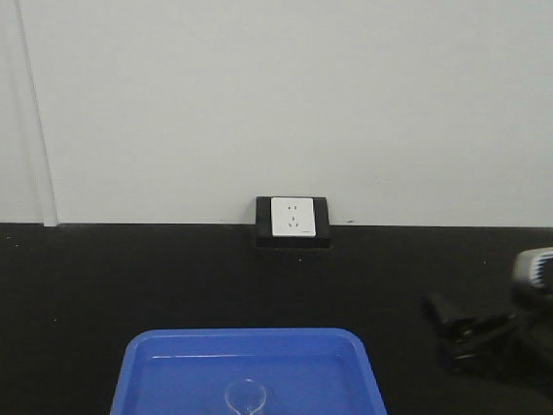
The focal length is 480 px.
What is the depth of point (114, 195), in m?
1.002
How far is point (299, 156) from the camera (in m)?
0.964
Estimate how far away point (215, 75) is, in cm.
89.7
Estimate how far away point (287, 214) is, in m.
0.958
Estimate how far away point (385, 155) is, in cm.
96.1
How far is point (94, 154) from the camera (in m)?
0.963
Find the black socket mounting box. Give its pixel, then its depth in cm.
(264, 238), 94.1 cm
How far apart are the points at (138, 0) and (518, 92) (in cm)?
72.4
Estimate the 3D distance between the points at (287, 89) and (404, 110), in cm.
23.2
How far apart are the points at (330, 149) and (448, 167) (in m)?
0.250
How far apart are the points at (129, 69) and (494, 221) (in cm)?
81.2
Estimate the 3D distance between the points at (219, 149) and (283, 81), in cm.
18.5
